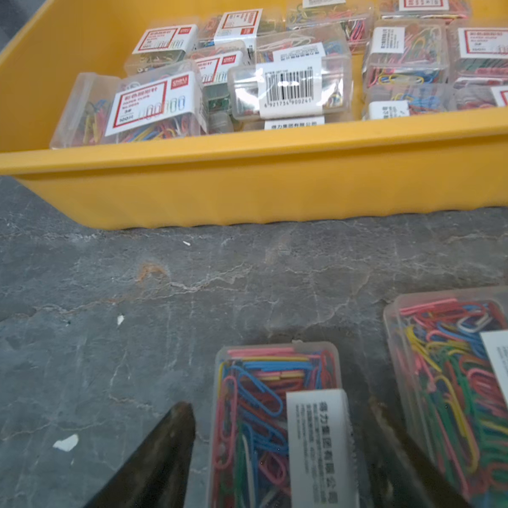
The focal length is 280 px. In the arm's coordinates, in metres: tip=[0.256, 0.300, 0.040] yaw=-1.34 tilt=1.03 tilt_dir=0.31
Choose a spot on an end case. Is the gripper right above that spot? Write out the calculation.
End case: at (276, 421)
Spot straight below the gripper: (281, 417)
Gap right in the picture: about -0.001 m
Gap up in the picture: about -0.001 m
Picture right, in the arm's axes = (cos(yaw), sin(yaw)) = (cos(-1.34), sin(-1.34)) = (0.229, -0.973)
Picture up, in the arm's axes = (-sin(yaw), cos(yaw)) = (0.973, 0.229)
Move = gap right * picture right + gap up * picture up = -0.001 * (0.229, -0.973) + (-0.001) * (0.973, 0.229) = (-0.001, 0.001) m
Goal = tip + move = (0.256, 0.300) + (-0.001, 0.001) = (0.255, 0.301) m
Length of the move = sqrt((-0.001)^2 + 0.001^2) = 0.001 m
Lined up (within 0.02 m)? 0.001 < 0.02, so yes
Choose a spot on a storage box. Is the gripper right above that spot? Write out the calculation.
Storage box: at (276, 193)
Spot straight below the gripper: (281, 417)
Gap right in the picture: about -0.001 m
Gap up in the picture: about 0.084 m
Picture right, in the arm's axes = (cos(yaw), sin(yaw)) = (cos(-1.34), sin(-1.34)) = (0.229, -0.973)
Picture up, in the arm's axes = (-sin(yaw), cos(yaw)) = (0.973, 0.229)
Move = gap right * picture right + gap up * picture up = -0.001 * (0.229, -0.973) + 0.084 * (0.973, 0.229) = (0.082, 0.020) m
Goal = tip + move = (0.256, 0.300) + (0.082, 0.020) = (0.338, 0.320) m
Length of the move = sqrt(0.082^2 + 0.020^2) = 0.084 m
Lined up (within 0.02 m)? 0.084 >= 0.02, so no
